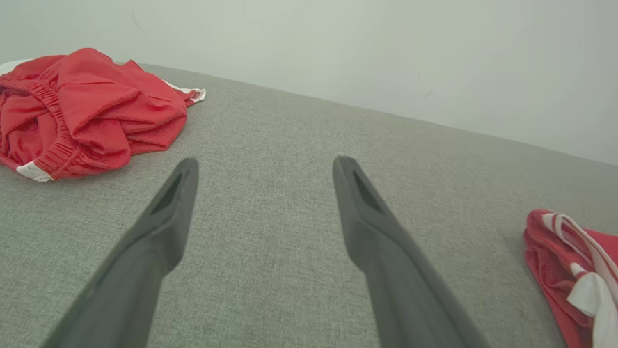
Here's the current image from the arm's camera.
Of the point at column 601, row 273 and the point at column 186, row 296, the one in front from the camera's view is the point at column 186, row 296.
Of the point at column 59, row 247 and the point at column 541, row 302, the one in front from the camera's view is the point at column 59, row 247.
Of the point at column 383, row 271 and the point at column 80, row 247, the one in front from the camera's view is the point at column 383, row 271.
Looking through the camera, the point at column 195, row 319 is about 0.19 m away.
